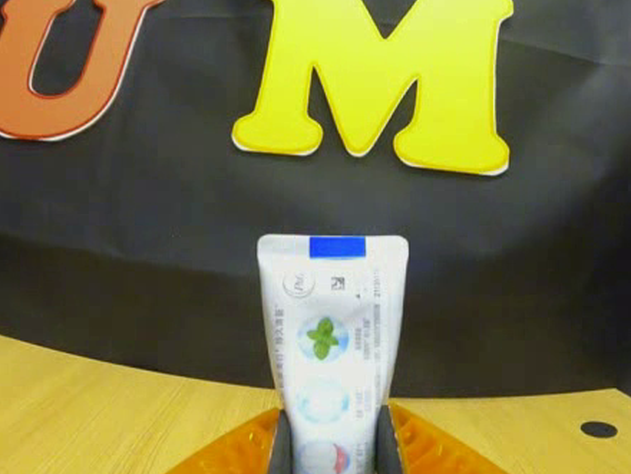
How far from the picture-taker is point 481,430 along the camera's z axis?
0.465 meters

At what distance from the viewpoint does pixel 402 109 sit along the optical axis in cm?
52.5

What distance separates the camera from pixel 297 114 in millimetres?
529

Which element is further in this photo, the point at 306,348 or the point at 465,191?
the point at 465,191

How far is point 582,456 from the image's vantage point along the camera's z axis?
39.0 cm

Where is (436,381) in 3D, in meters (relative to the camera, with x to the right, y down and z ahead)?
(0.156, 0.215, 0.557)

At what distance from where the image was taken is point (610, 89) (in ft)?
1.678

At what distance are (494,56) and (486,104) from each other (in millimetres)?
77

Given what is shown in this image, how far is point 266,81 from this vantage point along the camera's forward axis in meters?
0.526

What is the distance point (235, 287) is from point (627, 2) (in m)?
0.757

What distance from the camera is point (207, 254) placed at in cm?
54.0

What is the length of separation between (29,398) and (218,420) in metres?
0.219

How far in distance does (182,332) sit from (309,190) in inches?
10.00

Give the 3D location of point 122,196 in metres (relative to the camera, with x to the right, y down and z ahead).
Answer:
(-0.240, -0.056, 0.533)

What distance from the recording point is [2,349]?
0.503 metres

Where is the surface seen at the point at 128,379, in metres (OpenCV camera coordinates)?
(-0.234, 0.202, 0.514)

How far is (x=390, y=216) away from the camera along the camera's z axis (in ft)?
1.747

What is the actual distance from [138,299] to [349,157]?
32.7 centimetres

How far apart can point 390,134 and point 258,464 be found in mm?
481

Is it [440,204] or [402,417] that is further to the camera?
[440,204]

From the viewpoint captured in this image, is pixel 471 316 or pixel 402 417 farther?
pixel 471 316
